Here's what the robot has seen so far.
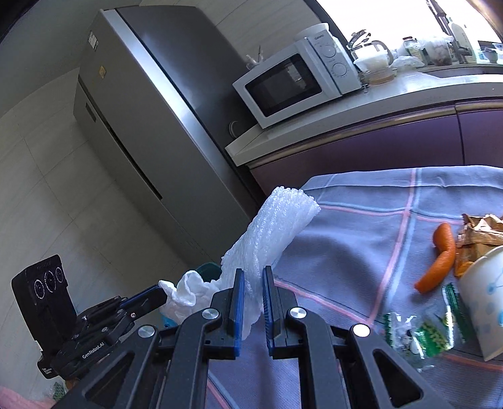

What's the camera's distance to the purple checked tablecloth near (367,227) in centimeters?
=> 23.4 centimeters
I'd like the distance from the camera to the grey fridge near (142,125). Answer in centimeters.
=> 72.6 centimeters
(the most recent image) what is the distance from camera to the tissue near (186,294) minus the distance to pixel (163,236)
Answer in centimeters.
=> -126.3 centimeters
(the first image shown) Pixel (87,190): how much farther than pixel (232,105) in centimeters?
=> 25.2 centimeters
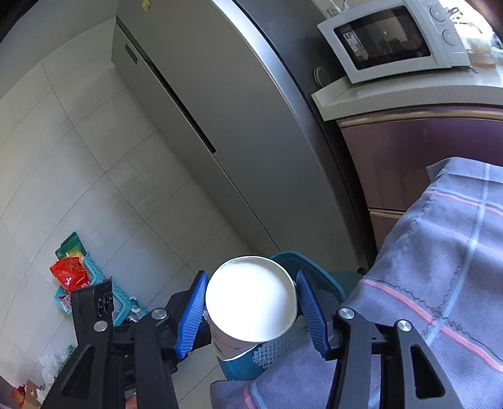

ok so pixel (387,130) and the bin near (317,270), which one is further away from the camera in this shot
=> Pixel (387,130)
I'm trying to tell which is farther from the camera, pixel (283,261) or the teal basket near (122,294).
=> The teal basket near (122,294)
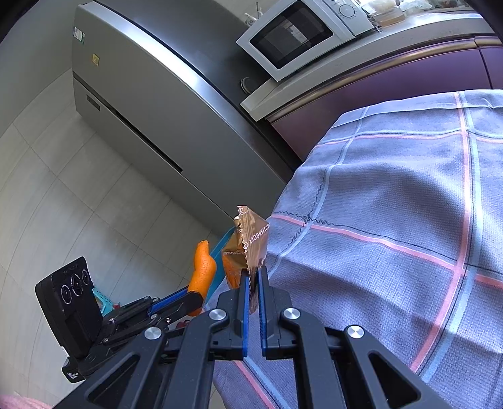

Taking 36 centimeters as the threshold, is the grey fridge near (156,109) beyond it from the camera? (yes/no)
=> Yes
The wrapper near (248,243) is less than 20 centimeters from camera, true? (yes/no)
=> Yes
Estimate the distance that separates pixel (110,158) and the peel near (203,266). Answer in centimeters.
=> 140.1 centimeters
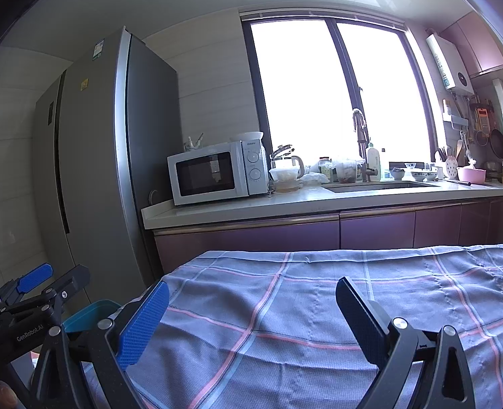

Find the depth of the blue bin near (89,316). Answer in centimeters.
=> 35.4 centimeters
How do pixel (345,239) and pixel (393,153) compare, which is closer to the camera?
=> Pixel (345,239)
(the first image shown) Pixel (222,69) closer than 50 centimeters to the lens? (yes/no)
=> No
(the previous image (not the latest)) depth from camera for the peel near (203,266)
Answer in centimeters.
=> 19.5 centimeters
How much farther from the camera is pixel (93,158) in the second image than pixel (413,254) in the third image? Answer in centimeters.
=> 83.3 centimeters
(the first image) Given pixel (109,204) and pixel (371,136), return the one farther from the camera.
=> Pixel (109,204)
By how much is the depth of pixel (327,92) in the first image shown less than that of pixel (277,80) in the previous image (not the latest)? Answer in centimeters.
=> 11.0 centimeters
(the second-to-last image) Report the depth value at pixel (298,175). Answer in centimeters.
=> 28.7 centimeters
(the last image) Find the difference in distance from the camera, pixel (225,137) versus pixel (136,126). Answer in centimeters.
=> 46.6 centimeters
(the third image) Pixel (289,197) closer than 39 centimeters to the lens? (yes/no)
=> Yes
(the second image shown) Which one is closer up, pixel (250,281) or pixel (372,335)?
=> Pixel (372,335)
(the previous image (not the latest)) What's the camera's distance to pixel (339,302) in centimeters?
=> 12.9 centimeters
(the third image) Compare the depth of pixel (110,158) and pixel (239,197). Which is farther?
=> Pixel (110,158)
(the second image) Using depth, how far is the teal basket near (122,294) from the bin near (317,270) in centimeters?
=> 115.8 centimeters
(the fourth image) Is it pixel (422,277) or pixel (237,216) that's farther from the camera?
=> Pixel (237,216)
